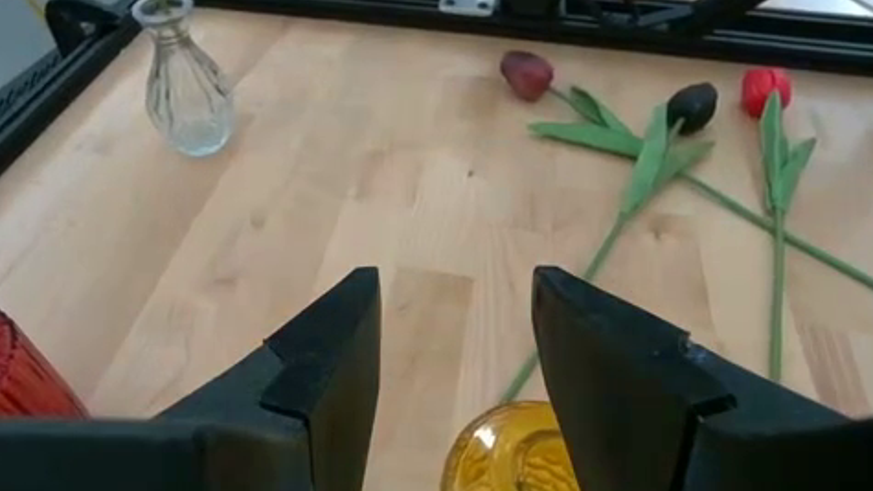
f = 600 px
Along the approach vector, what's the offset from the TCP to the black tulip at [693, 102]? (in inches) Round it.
approx. 14 in

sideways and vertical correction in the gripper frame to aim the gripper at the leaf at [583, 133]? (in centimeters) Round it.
right by 13 cm and down by 5 cm

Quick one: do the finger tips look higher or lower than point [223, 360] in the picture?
higher

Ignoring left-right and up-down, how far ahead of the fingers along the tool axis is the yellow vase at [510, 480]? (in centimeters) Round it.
approx. 5 cm

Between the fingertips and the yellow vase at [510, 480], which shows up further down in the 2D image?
the yellow vase at [510, 480]

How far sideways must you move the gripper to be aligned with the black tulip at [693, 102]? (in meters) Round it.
right by 0.21 m

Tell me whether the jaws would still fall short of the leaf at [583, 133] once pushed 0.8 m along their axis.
no

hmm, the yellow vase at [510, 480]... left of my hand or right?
right

